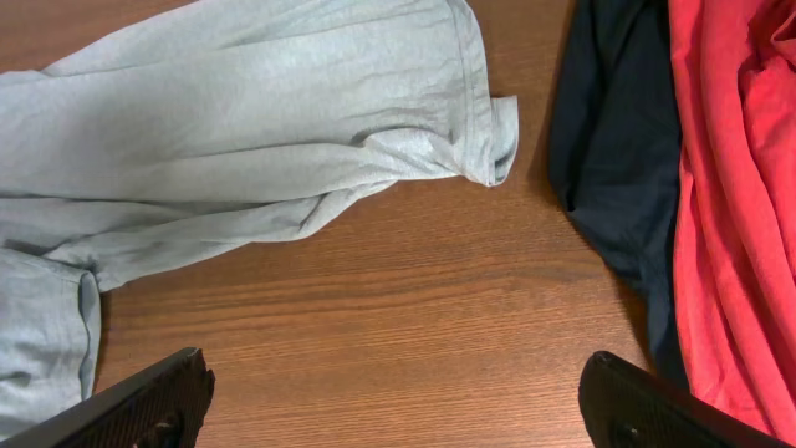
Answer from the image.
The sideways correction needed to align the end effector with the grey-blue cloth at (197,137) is 7 inches left.
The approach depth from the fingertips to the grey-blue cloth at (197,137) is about 12 inches.
